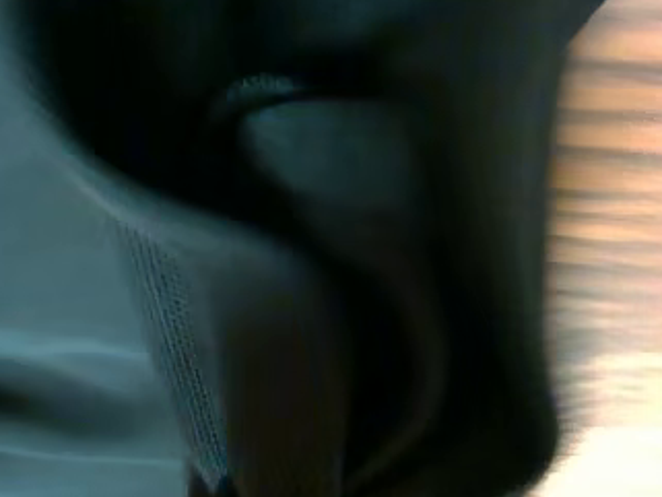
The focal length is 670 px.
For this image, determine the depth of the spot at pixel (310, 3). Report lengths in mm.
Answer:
The camera is 135 mm from the spot at pixel (310, 3).
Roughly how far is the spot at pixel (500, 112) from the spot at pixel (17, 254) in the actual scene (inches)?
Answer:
I get 4.8 in.
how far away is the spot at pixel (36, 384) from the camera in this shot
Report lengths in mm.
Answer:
Around 186 mm.
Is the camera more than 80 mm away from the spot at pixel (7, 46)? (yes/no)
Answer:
yes
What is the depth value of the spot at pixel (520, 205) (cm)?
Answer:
About 15.0 cm.
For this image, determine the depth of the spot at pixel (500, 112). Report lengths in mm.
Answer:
It's about 141 mm away.
